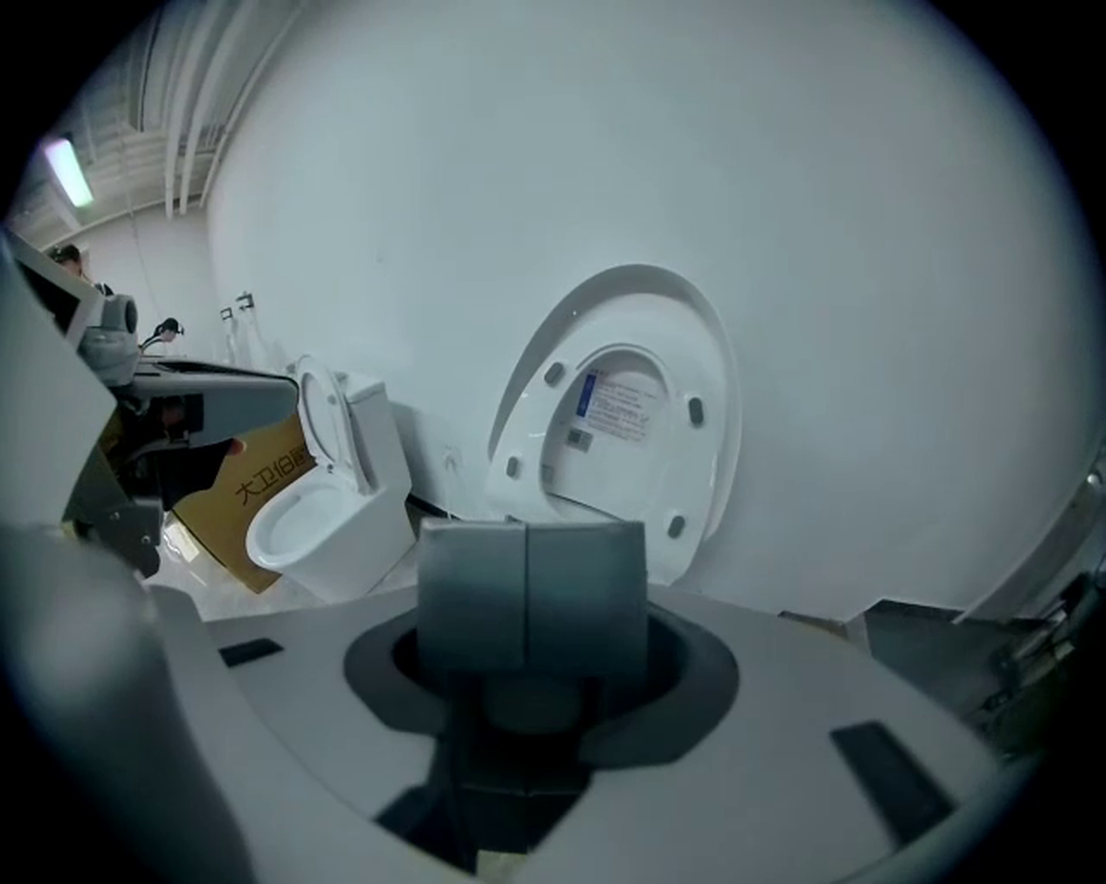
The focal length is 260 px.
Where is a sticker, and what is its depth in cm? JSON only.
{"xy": [619, 406], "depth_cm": 44.1}
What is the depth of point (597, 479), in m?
0.497
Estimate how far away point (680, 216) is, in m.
0.311
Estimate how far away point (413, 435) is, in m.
0.884
